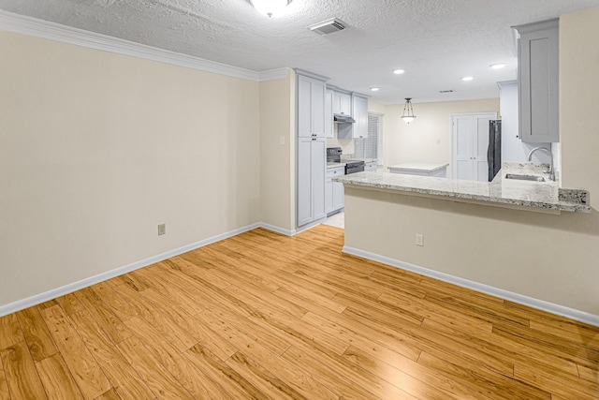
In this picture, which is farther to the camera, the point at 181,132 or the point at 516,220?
the point at 181,132

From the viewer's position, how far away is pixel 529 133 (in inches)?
107

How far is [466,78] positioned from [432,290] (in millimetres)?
3628

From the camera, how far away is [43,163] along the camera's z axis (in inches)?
104

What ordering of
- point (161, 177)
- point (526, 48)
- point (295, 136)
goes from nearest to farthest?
1. point (526, 48)
2. point (161, 177)
3. point (295, 136)

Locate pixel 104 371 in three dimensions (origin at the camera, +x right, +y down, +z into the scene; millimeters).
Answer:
(-1193, 1047, 1863)

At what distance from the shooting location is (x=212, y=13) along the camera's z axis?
92.6 inches

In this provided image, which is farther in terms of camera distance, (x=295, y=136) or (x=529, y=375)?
(x=295, y=136)

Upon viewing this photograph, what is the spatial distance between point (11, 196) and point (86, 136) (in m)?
0.77

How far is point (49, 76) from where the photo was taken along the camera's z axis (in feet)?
8.56

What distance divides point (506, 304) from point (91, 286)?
3.78 meters

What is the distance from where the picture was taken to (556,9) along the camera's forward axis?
2.25 m

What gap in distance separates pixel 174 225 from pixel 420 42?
336cm

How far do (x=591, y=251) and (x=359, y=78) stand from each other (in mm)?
3585

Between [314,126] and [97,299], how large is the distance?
3466 millimetres

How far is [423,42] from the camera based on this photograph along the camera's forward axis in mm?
3047

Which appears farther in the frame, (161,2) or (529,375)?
(161,2)

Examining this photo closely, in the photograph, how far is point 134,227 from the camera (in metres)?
3.30

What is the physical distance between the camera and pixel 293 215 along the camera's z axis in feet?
14.6

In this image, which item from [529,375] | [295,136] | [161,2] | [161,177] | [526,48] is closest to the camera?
[529,375]

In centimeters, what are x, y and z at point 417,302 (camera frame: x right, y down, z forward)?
(102, 88, 262)

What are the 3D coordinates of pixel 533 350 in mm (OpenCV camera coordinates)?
(1529, 987, 1996)

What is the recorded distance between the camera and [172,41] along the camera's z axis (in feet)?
9.92
